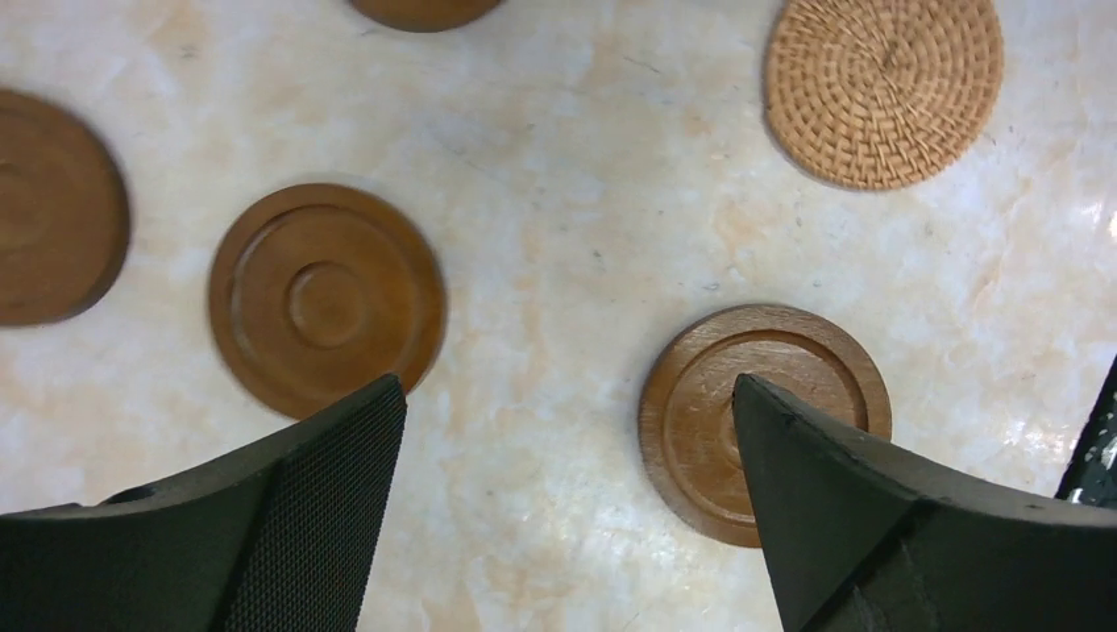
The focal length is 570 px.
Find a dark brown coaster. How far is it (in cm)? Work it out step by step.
Position in the image: (327, 290)
Opposite edges: (211, 326), (437, 264)
Span in the image = sqrt((437 - 211)**2 + (326 - 264)**2) = 234 px
Physical span ~ 10.8 cm
Distance from the camera = focal length * physical span / span in the image = 570 * 10.8 / 234 = 26.3 cm
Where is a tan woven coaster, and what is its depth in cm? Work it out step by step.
Position in the image: (885, 66)
Opposite edges: (767, 94), (996, 94)
Span in the image = 996 - 767 = 229 px
Physical span ~ 9.6 cm
Distance from the camera = focal length * physical span / span in the image = 570 * 9.6 / 229 = 23.9 cm
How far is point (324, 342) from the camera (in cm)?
26.0
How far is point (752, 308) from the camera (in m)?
0.245
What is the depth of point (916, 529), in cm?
7.2
